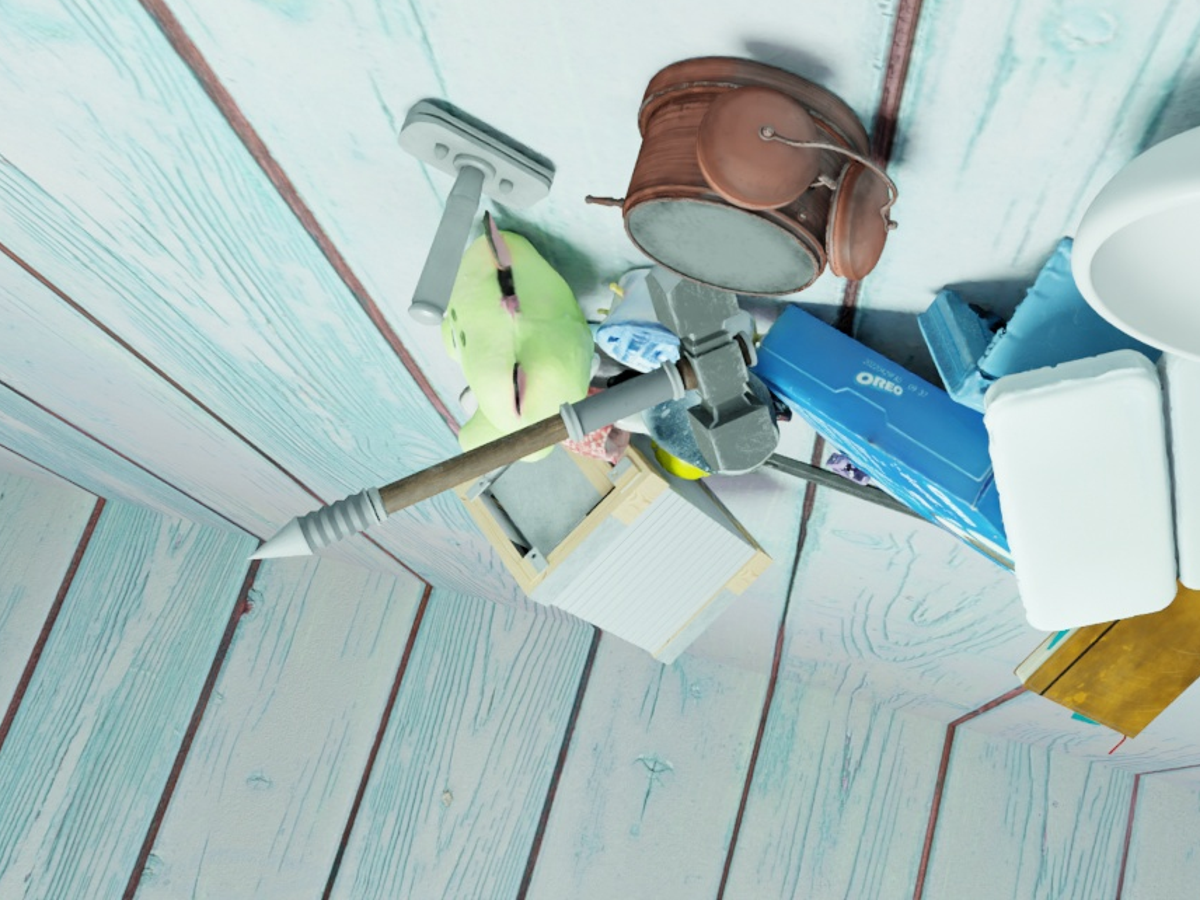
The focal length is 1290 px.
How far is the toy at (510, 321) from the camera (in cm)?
89.1
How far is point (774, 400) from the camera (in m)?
1.032
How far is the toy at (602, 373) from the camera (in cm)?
102.7
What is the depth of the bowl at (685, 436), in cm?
97.2
